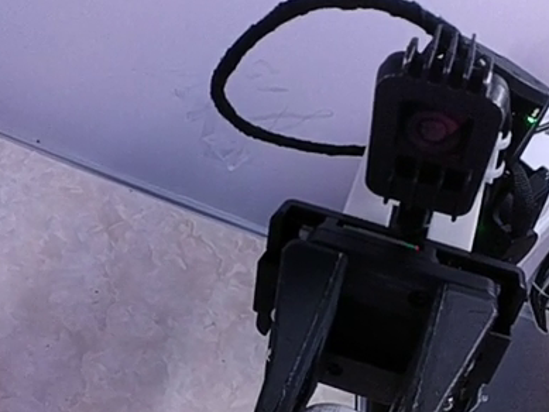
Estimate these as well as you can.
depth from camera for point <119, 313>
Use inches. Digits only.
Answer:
17.4
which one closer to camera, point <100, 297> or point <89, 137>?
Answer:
point <100, 297>
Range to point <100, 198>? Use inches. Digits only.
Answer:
21.9
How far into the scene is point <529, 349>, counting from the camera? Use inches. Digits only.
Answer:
23.1
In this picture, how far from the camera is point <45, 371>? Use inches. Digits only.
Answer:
14.4
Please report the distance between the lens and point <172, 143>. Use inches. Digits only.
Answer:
25.2
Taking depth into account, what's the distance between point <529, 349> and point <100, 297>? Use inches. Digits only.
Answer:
21.0
